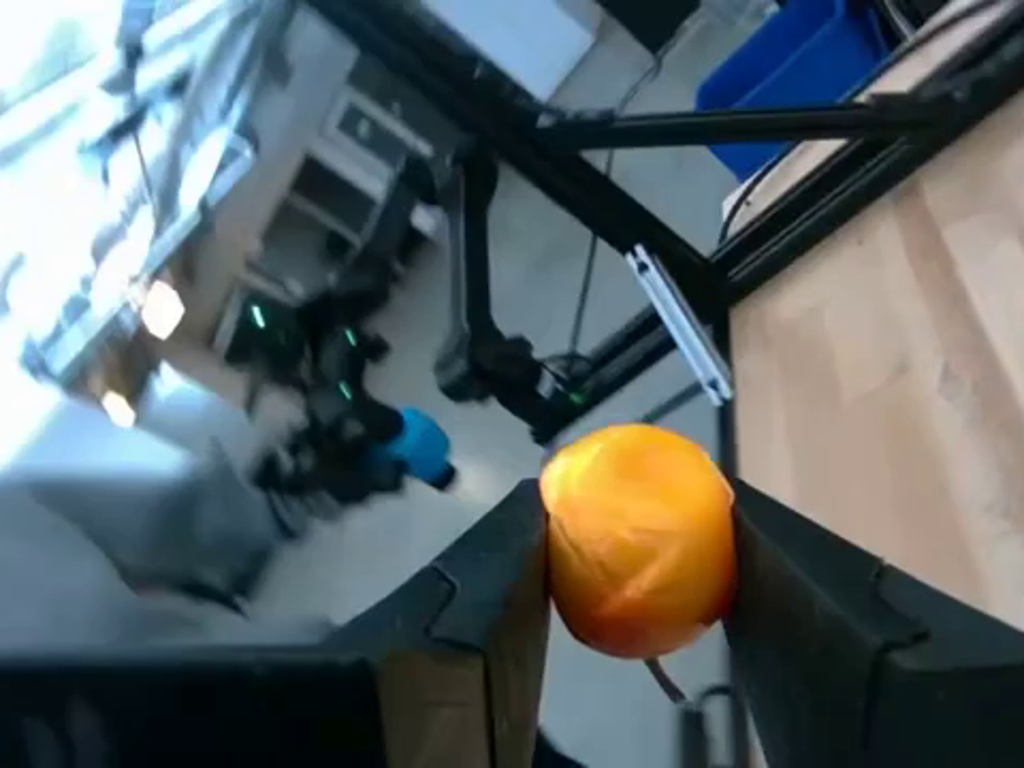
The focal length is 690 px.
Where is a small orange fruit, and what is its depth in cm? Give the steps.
Location: (641, 536)
Edge pixels: (630, 423), (653, 658)
Apparent size = sqrt((653 - 630)**2 + (658 - 423)**2) = 236 px
Actual size ~ 3.2 cm
Depth = focal length * actual size / apparent size = 690 * 3.2 / 236 = 9.4 cm
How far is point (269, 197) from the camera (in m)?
5.23
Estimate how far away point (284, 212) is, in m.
5.29
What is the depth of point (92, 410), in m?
4.41
